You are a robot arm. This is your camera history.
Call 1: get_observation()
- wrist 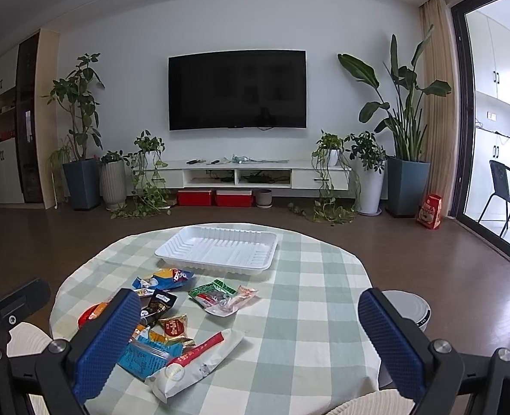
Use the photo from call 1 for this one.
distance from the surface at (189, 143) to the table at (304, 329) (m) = 2.34
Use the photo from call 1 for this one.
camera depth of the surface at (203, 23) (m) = 2.08
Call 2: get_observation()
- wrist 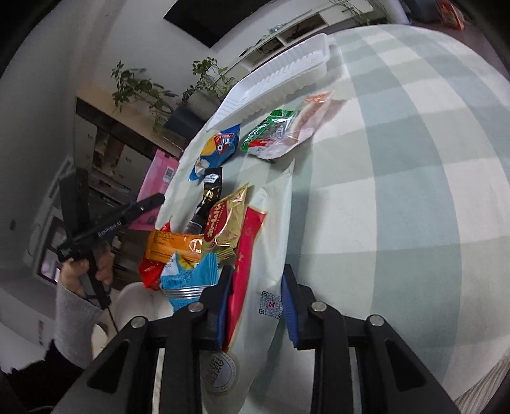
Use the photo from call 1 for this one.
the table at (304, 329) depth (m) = 0.40
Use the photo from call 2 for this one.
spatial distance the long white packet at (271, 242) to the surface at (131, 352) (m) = 0.09
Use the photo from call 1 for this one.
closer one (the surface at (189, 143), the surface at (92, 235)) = surface at (92, 235)
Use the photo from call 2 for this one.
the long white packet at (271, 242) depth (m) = 0.11
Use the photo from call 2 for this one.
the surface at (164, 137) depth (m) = 2.59
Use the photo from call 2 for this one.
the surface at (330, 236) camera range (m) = 0.11
